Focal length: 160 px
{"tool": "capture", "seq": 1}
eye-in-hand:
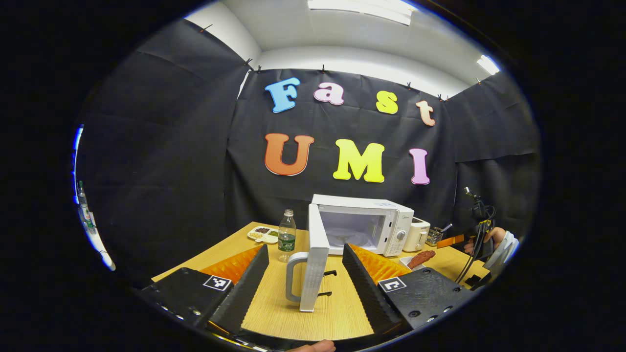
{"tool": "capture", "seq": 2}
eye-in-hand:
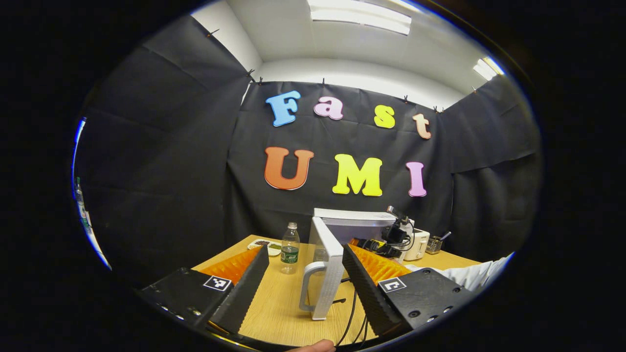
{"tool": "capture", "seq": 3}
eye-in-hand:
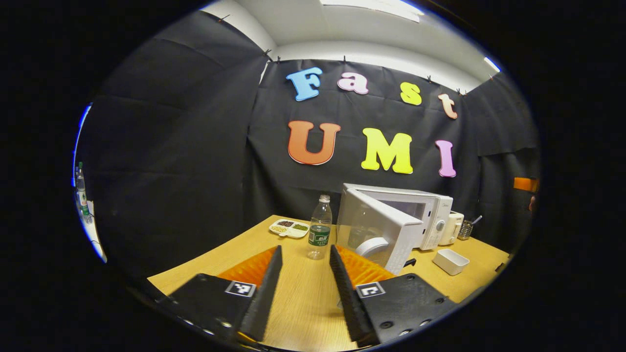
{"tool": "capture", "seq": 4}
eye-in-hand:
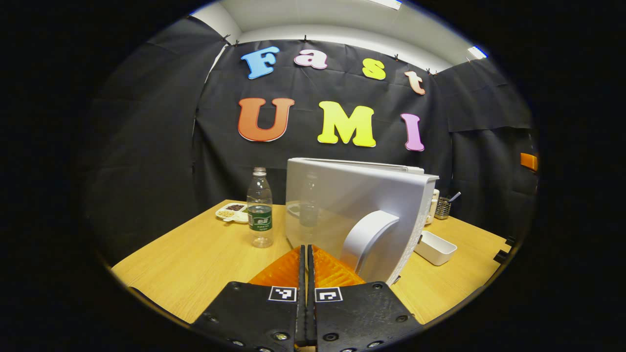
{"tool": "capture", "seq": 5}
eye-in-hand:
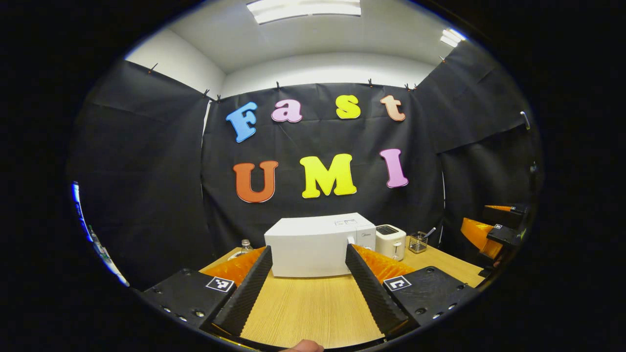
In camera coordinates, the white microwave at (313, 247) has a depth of 0.474 metres.
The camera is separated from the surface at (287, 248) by 0.474 metres.
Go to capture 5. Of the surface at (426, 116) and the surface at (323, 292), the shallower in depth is the surface at (323, 292).
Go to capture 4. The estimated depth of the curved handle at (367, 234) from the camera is 0.105 metres.
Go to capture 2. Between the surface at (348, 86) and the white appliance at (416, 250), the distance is 1.421 metres.
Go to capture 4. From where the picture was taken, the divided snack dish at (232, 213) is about 0.481 metres away.
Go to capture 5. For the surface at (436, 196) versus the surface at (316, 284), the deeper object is the surface at (436, 196).
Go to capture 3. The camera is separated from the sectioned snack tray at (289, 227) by 0.591 metres.
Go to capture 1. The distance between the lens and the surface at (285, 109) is 0.961 metres.
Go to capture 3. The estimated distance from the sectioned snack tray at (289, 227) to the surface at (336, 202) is 0.343 metres.
